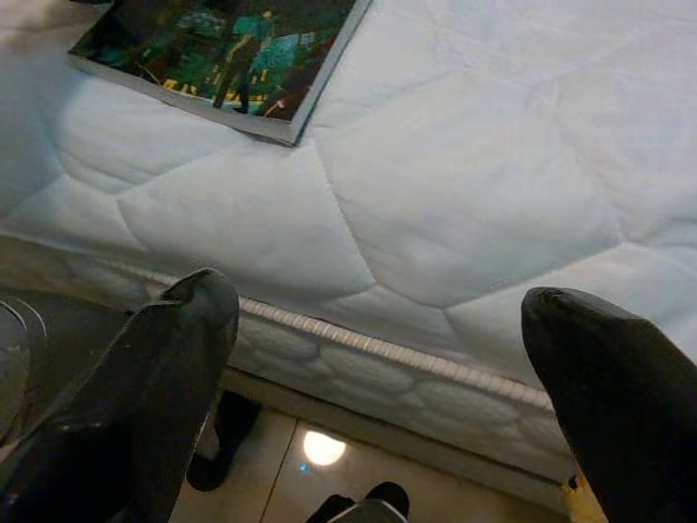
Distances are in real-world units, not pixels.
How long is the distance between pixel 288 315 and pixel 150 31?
183mm

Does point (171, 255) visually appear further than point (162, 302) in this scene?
Yes

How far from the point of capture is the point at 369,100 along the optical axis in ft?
0.73

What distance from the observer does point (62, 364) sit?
29.4cm

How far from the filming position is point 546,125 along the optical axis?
21.0cm

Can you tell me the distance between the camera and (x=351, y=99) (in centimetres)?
22.5

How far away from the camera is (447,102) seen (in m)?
0.22

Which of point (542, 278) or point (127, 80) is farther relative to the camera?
point (127, 80)

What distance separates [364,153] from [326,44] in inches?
2.68

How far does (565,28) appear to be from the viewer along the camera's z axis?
23.2 centimetres

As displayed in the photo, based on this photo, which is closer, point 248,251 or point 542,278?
point 542,278

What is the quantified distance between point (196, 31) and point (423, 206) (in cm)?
16.5

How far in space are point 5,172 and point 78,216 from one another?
5.5 cm

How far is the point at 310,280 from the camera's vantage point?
233mm

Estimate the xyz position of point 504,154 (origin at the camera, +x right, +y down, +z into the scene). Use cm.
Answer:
(7.6, -5.0, 20.8)

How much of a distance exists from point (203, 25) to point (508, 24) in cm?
17.1

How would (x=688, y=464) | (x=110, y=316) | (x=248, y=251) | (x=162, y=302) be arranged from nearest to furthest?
1. (x=688, y=464)
2. (x=162, y=302)
3. (x=248, y=251)
4. (x=110, y=316)

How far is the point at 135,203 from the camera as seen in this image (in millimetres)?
241

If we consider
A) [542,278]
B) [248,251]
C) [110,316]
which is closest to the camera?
[542,278]

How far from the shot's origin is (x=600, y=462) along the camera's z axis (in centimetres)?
7.4

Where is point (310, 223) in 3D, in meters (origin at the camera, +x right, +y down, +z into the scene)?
(-0.018, -0.017, 0.221)

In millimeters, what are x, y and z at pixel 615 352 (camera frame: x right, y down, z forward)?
(43, 15, 68)
